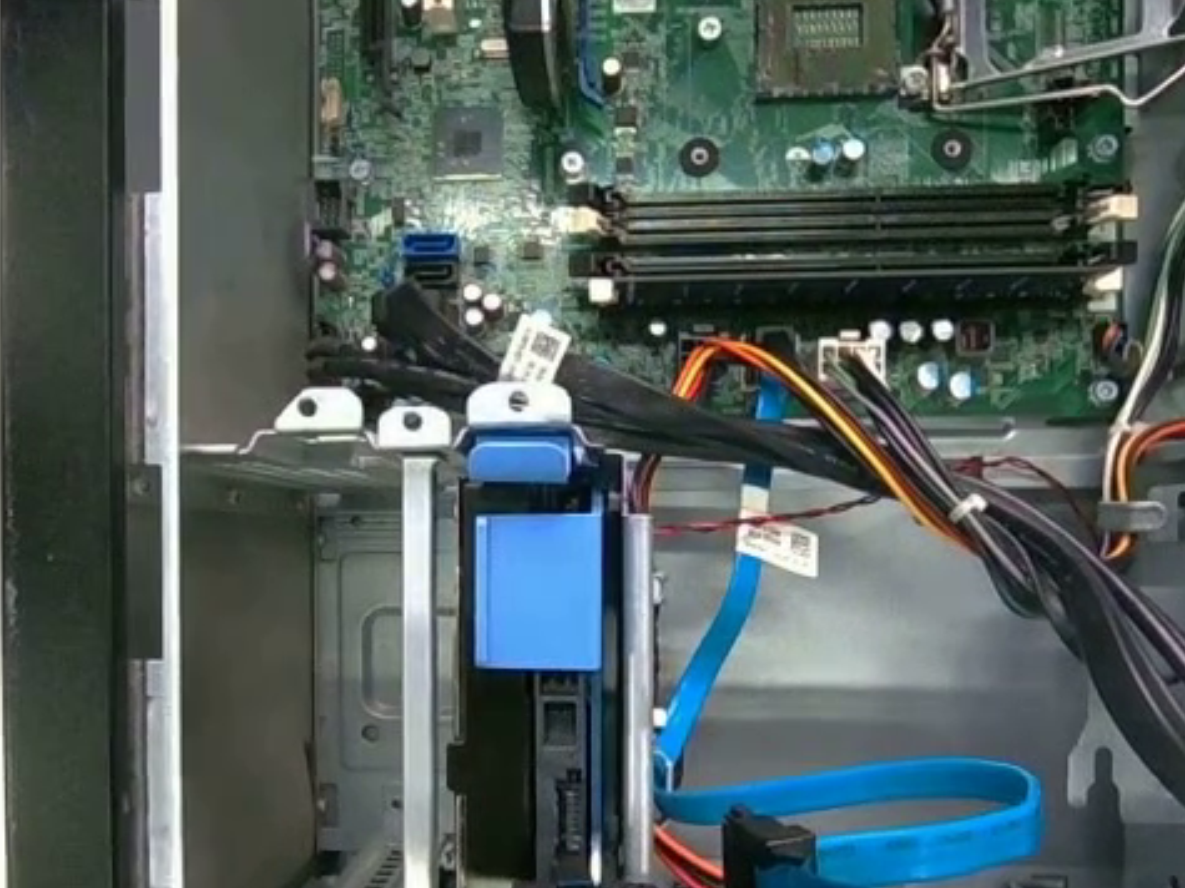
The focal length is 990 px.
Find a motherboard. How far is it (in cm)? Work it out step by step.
Pixel: (662, 143)
Edges: (315, 179), (1123, 179)
Apparent size = 1123 - 315 = 808 px
Physical size ≈ 24.4 cm
Depth = focal length * physical size / apparent size = 990 * 24.4 / 808 = 29.9 cm
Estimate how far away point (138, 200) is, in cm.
16.1
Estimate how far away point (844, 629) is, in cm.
31.8
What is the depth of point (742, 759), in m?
0.322
